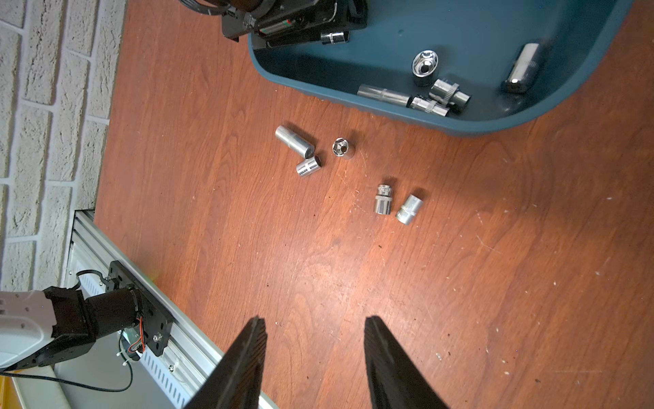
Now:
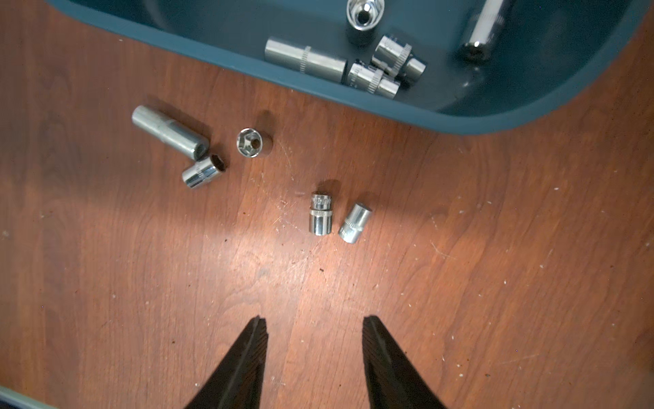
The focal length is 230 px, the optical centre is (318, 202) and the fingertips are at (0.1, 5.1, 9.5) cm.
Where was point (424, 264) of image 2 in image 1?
[469, 254]
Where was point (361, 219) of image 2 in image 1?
[414, 205]
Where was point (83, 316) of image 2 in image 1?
[219, 256]
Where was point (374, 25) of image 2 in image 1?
[430, 73]
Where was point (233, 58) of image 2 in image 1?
[337, 93]
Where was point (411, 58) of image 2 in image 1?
[457, 91]
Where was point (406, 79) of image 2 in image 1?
[456, 107]
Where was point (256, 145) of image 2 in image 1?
[344, 150]
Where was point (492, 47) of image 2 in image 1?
[527, 83]
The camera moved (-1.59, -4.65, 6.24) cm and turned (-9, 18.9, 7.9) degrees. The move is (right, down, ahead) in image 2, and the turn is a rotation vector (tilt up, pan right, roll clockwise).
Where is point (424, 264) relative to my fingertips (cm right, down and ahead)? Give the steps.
Match in image 1: (469, 254)
Lens distortion: small
Without the rotation = (469, 254) rotated by (9, -18.9, -7.9) degrees = (378, 199)
Shift in y = 199 - 264 = -65 px
Pixels from centre = 199 - 202 = -3 px
Depth = (focal length × move down - pixels from centre × move ahead) / shift = (230 × (-4.65) - (-3) × 6.24) / (-65) = (-1069.5 - (-18.72)) / (-65) = -1050.78 / (-65) = 16.2 cm
Right of the camera ≈ 7.5 cm
Down from the camera ≈ 4.1 cm
Offset = (right, down, depth) - fingertips = (7.5, 4.1, 16.2) - (0.1, 5.1, 9.5) = (7.4, -1.0, 6.7) cm
Between the fingers? no
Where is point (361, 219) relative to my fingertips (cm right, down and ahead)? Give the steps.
Match in image 1: (414, 205)
Lens distortion: small
Without the rotation = (414, 205) rotated by (9, -18.9, -7.9) degrees = (331, 162)
Shift in y = 162 - 219 = -57 px
Pixels from centre = 162 - 202 = -40 px
Depth = (focal length × move down - pixels from centre × move ahead) / shift = (230 × (-4.65) - (-40) × 6.24) / (-57) = (-1069.5 - (-249.6)) / (-57) = -819.9 / (-57) = 14.4 cm
Right of the camera = (x - centre x) × depth / focal length = (361 - 318) × 14.4 / 230 = 2.7 cm
Down from the camera = (y - centre y) × depth / focal length = (219 - 202) × 14.4 / 230 = 1.1 cm
Offset = (right, down, depth) - fingertips = (2.7, 1.1, 14.4) - (0.1, 5.1, 9.5) = (2.6, -4.0, 4.9) cm
Between the fingers? no
